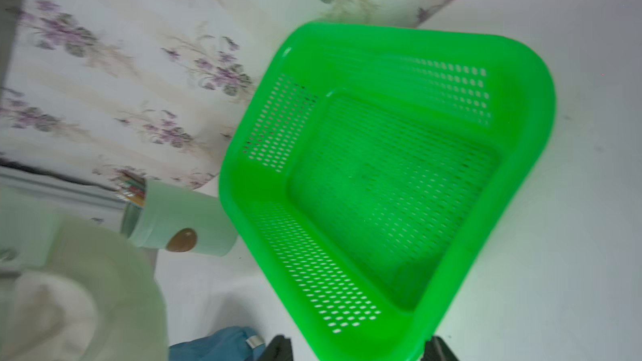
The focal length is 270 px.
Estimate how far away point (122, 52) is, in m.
0.412
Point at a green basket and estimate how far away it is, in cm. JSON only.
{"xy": [390, 140], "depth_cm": 35.1}
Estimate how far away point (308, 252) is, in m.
0.334
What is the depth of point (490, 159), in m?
0.271
